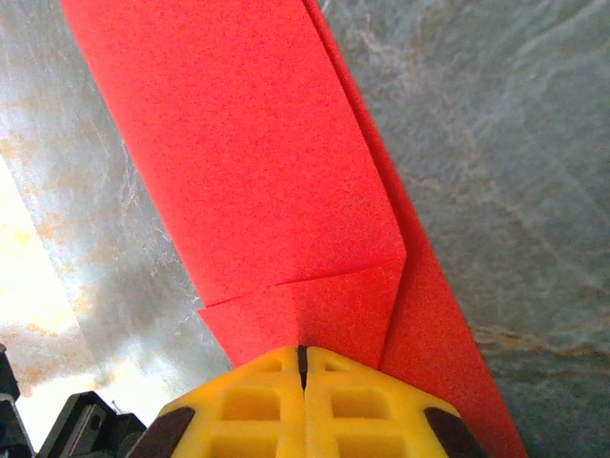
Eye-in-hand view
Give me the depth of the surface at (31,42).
7.4 inches

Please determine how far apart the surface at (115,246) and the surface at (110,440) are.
3.8 inches

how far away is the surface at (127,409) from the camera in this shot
19.3 inches

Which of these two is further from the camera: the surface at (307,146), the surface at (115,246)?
the surface at (115,246)

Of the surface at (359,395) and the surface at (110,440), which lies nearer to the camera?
the surface at (359,395)

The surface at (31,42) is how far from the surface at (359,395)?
9.0 inches

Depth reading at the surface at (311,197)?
2.8 inches

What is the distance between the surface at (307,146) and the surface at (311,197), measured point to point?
0.4 inches

